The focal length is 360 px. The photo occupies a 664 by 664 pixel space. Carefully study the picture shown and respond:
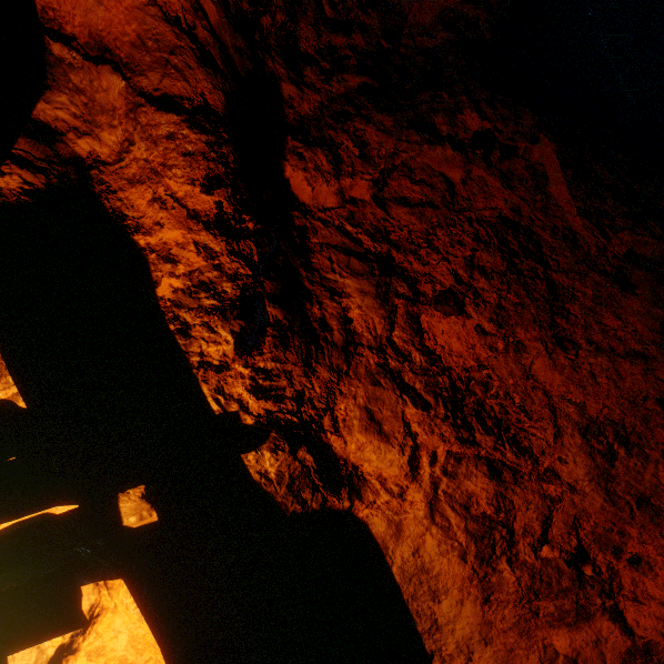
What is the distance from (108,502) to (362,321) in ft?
5.15

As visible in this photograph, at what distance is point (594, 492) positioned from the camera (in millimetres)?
2030

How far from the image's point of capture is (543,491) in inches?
81.1

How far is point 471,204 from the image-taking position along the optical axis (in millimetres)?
2300

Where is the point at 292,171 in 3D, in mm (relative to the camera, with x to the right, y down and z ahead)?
(-248, -1001, 2243)

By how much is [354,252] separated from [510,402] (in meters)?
1.33

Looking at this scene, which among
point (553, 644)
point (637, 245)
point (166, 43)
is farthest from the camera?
point (637, 245)

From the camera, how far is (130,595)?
183cm

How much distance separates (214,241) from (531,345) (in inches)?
77.9

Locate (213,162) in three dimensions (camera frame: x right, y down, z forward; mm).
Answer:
(-640, -912, 1932)

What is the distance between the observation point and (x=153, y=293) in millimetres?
1932

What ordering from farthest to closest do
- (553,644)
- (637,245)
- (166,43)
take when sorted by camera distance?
1. (637,245)
2. (553,644)
3. (166,43)

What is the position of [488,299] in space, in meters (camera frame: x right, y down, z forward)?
(0.96, -0.20, 2.21)

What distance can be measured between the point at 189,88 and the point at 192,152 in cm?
32

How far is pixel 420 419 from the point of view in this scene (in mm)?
2172

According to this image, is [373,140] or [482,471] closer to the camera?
[482,471]

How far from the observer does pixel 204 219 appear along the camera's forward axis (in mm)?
1937

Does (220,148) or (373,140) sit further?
(373,140)

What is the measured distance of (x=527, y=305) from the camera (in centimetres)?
222

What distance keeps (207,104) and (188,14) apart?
39cm

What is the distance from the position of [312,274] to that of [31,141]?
158 centimetres

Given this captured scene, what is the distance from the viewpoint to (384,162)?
7.75ft

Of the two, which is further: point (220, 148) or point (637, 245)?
point (637, 245)
